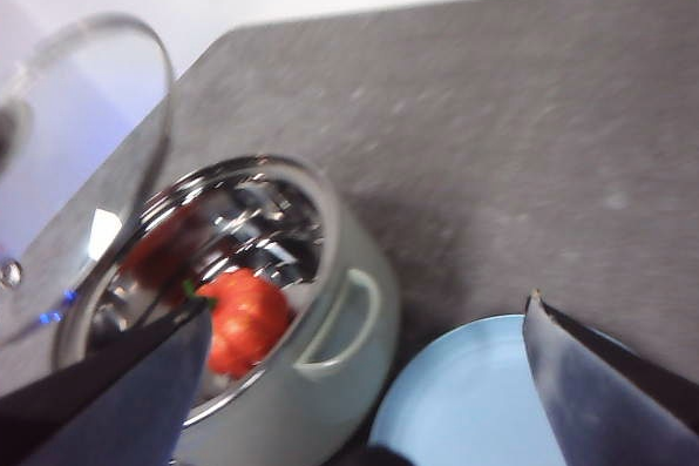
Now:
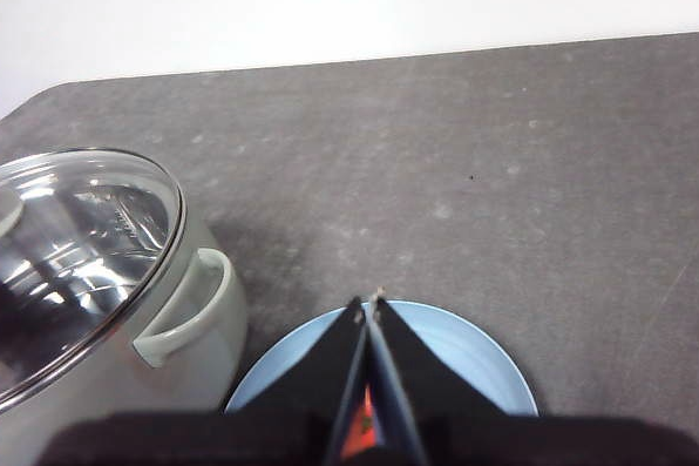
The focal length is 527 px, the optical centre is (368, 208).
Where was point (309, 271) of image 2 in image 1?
[463, 259]
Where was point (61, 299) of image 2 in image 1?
hidden
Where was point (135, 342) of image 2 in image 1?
[299, 366]
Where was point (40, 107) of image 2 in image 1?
[220, 54]
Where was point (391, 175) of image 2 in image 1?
[558, 148]
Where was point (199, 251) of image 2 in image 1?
[350, 273]
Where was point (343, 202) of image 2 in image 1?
[501, 179]
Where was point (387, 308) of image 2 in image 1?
on the gripper
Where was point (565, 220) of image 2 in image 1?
out of view
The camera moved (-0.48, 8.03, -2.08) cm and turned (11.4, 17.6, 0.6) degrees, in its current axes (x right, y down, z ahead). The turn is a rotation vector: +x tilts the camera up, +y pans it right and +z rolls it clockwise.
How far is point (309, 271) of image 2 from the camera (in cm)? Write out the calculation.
Match in image 1: (463, 259)
Lens distortion: small
With the camera's turn undone = (463, 259) rotated by (-11.4, -17.6, -0.6) degrees = (301, 368)
Parallax in y = 368 − 271 = 97 px
Pixels from centre = 368 − 208 = 160 px
Depth = (focal length × move down − pixels from centre × move ahead) / parallax = (527 × 8.03 − 160 × (-2.08)) / 97 = (4231.81 − (-332.8)) / 97 = 4564.61 / 97 = 47.1 cm
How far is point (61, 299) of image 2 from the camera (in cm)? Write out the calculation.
Match in image 1: hidden, so can't triangulate
Depth by eye ≈ 44.2 cm
